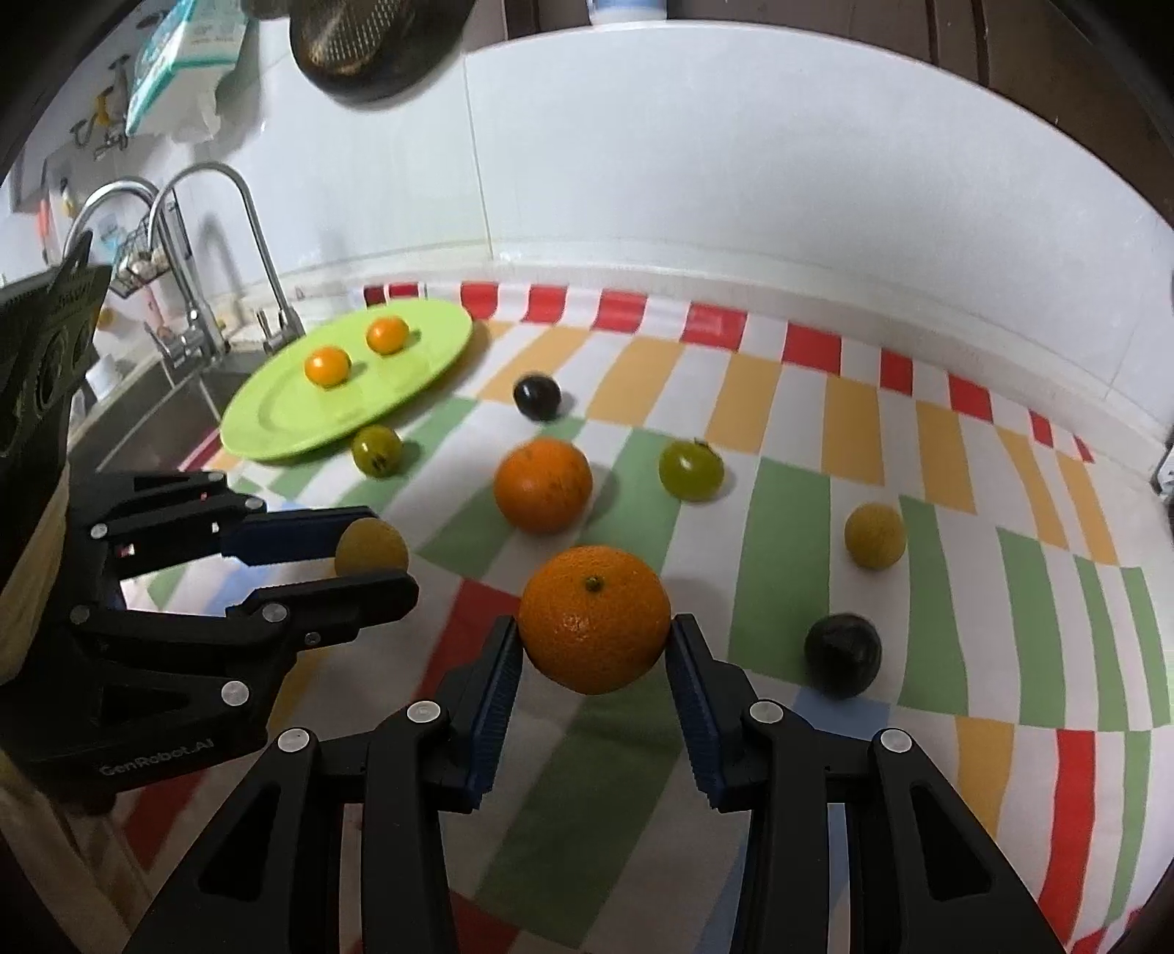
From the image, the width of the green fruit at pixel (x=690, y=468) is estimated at 0.03 m.
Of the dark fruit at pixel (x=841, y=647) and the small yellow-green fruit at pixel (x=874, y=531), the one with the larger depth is the small yellow-green fruit.
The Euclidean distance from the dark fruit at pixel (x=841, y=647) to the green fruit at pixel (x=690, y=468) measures 0.10 m.
